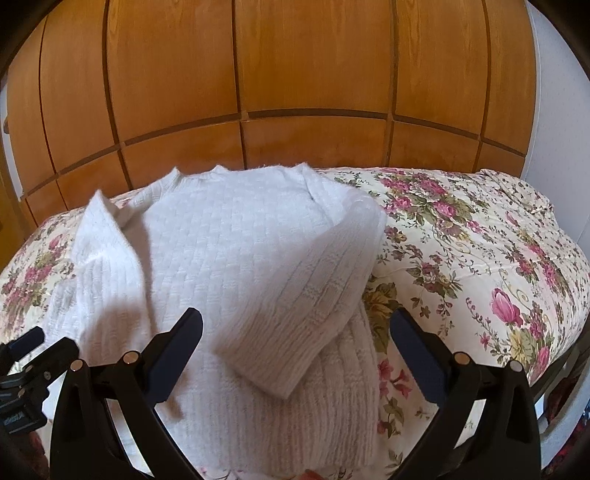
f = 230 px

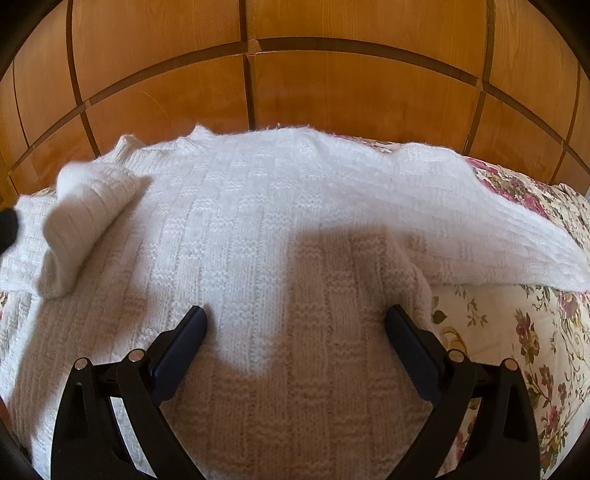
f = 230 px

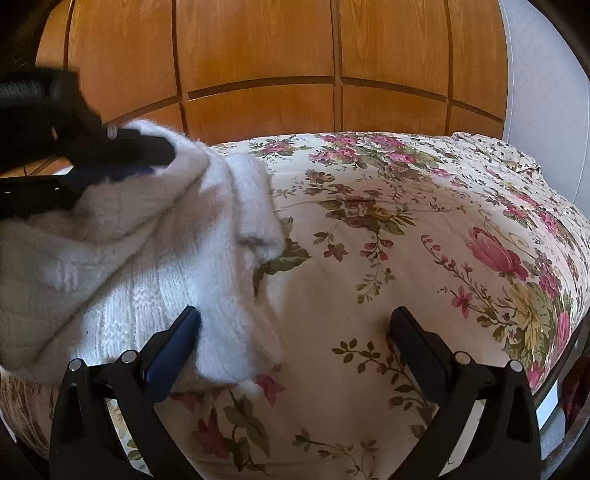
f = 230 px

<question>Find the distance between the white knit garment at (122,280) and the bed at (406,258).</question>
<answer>The white knit garment at (122,280) and the bed at (406,258) are 0.169 metres apart.</answer>
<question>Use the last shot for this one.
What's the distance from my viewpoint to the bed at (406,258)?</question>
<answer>In camera coordinates, the bed at (406,258) has a depth of 0.130 metres.</answer>
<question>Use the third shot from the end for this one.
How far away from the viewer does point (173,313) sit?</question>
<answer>The camera is separated from point (173,313) by 0.200 metres.</answer>
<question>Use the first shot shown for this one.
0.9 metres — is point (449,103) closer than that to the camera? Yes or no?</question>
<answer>Yes.</answer>
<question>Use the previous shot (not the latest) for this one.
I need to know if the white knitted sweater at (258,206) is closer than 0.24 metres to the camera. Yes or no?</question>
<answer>Yes.</answer>
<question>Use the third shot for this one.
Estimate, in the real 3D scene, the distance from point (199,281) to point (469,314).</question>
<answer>The distance separating point (199,281) and point (469,314) is roughly 0.144 metres.</answer>
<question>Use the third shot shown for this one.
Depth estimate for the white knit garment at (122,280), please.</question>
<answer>The distance between the lens and the white knit garment at (122,280) is 0.098 metres.</answer>
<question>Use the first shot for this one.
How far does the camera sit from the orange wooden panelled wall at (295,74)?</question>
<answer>Relative to the camera, the orange wooden panelled wall at (295,74) sits at a depth of 0.415 metres.</answer>
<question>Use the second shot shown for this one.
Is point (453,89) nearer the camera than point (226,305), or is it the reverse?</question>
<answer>Of point (453,89) and point (226,305), the shallower in depth is point (226,305).</answer>
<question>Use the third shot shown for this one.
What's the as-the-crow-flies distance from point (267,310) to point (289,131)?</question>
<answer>Straight-line distance, point (267,310) to point (289,131): 0.512 metres.</answer>
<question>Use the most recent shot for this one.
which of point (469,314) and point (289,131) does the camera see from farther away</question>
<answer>Comparing how far point (469,314) and point (289,131) are from the camera, the farther is point (289,131).</answer>
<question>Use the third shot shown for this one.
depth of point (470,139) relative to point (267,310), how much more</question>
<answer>Behind point (267,310), at a greater camera distance, sits point (470,139), by 0.350 metres.</answer>
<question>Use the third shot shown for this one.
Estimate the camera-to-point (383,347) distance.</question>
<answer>In camera coordinates, point (383,347) has a depth of 0.090 metres.</answer>
